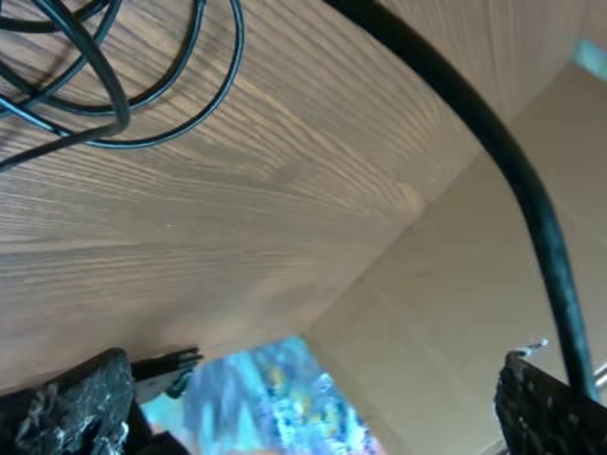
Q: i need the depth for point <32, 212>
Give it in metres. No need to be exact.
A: roughly 0.27 metres
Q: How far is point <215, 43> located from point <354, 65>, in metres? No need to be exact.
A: roughly 0.14 metres
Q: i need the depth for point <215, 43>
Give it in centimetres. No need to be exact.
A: roughly 26 centimetres
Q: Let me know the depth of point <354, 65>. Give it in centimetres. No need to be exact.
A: roughly 36 centimetres
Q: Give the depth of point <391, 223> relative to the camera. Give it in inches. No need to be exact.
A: roughly 31 inches
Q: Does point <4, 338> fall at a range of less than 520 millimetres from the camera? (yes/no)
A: yes
